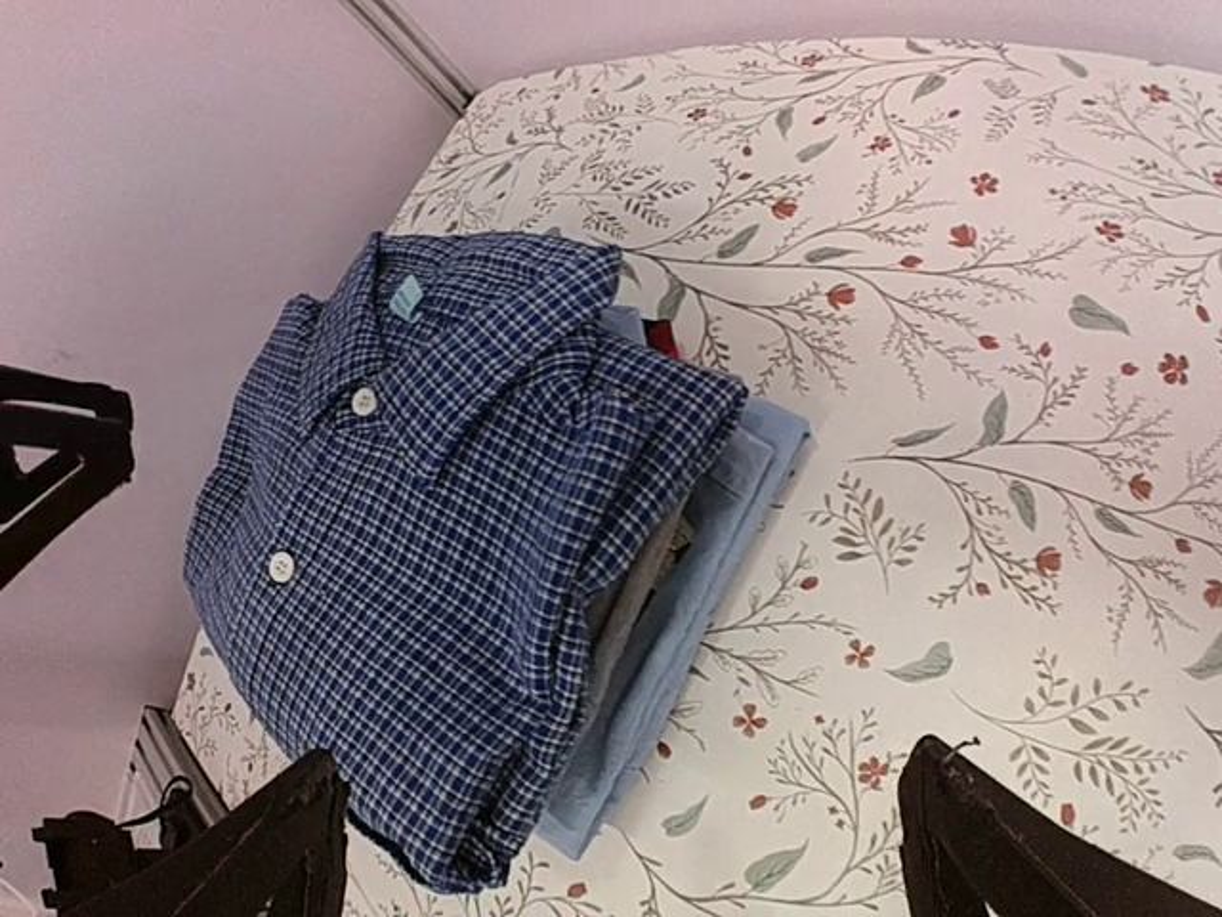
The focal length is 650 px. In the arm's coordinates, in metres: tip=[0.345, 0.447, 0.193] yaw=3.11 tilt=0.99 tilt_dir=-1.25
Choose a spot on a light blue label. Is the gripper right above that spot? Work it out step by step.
Light blue label: at (409, 295)
Where the gripper would land: (835, 753)
Gap right in the picture ≈ -0.121 m
Gap up in the picture ≈ 0.183 m
Picture right, in the arm's axes = (cos(yaw), sin(yaw)) = (cos(3.11), sin(3.11)) = (-1.000, 0.032)
Picture up, in the arm's axes = (-sin(yaw), cos(yaw)) = (-0.032, -1.000)
Move = gap right * picture right + gap up * picture up = -0.121 * (-1.000, 0.032) + 0.183 * (-0.032, -1.000) = (0.115, -0.187) m
Goal = tip + move = (0.345, 0.447) + (0.115, -0.187) = (0.460, 0.260) m
Length of the move = sqrt(0.115^2 + (-0.187)^2) = 0.220 m
Lined up (within 0.02 m)? 0.220 >= 0.02, so no
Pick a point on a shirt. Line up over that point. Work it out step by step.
Shirt: at (447, 467)
Where the gripper would land: (835, 753)
Gap right in the picture ≈ -0.103 m
Gap up in the picture ≈ 0.106 m
Picture right, in the arm's axes = (cos(yaw), sin(yaw)) = (cos(3.11), sin(3.11)) = (-1.000, 0.032)
Picture up, in the arm's axes = (-sin(yaw), cos(yaw)) = (-0.032, -1.000)
Move = gap right * picture right + gap up * picture up = -0.103 * (-1.000, 0.032) + 0.106 * (-0.032, -1.000) = (0.100, -0.109) m
Goal = tip + move = (0.345, 0.447) + (0.100, -0.109) = (0.445, 0.338) m
Length of the move = sqrt(0.100^2 + (-0.109)^2) = 0.148 m
Lined up already (within 0.02 m)? 0.148 >= 0.02, so no
